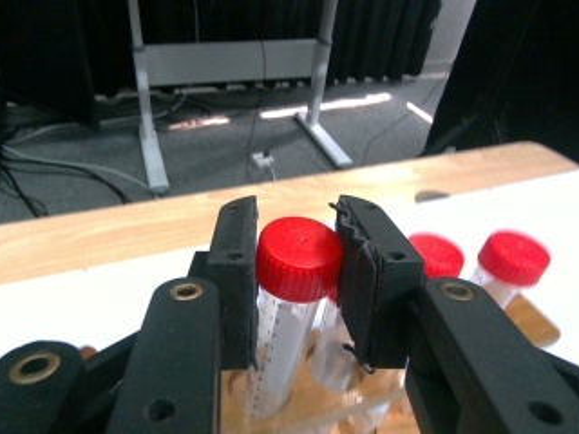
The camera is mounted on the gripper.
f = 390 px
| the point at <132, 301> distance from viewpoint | 26.6 centimeters |
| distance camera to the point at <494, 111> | 138.6 centimeters |
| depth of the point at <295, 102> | 208.9 centimeters |
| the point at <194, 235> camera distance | 35.0 centimeters |
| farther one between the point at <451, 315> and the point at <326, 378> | The point at <326, 378> |
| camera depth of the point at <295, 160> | 163.3 centimeters |
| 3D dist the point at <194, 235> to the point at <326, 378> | 23.0 centimeters |
